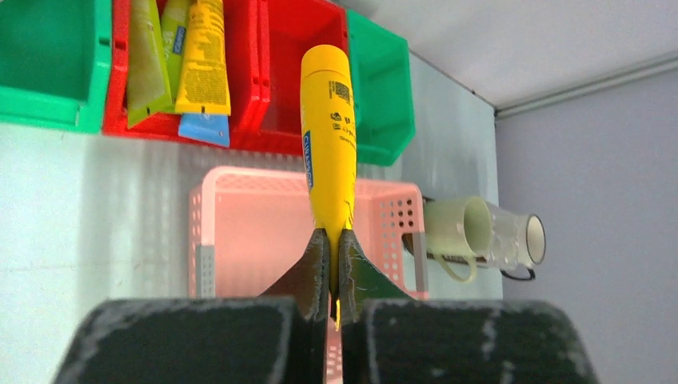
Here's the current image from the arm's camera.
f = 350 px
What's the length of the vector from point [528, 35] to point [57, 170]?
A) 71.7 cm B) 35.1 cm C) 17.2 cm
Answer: A
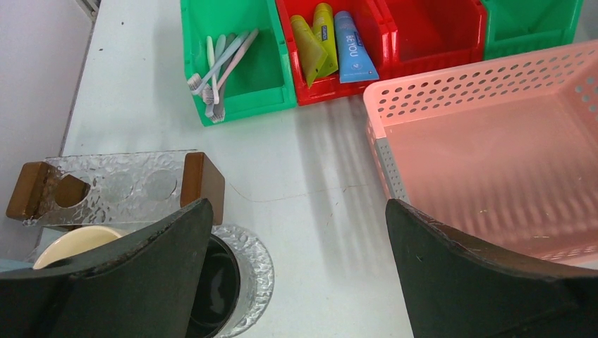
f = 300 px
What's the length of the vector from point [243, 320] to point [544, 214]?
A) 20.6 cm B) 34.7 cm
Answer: B
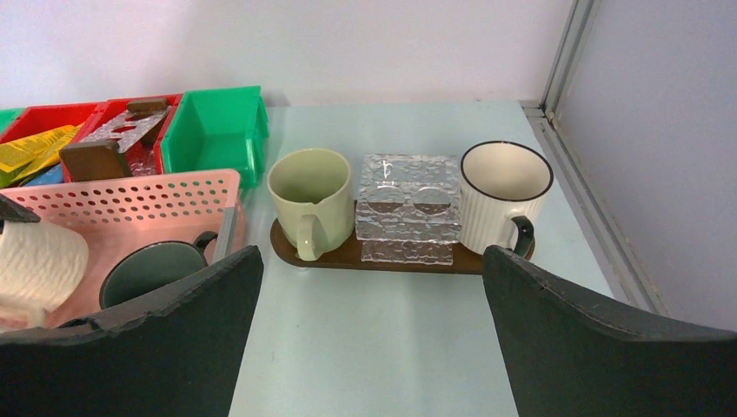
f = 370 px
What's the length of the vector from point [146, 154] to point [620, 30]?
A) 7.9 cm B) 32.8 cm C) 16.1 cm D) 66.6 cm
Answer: D
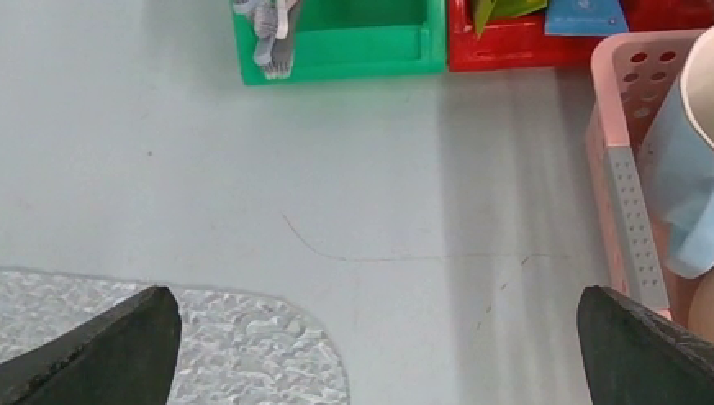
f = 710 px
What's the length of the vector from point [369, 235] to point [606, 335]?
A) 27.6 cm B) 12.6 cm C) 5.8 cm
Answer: A
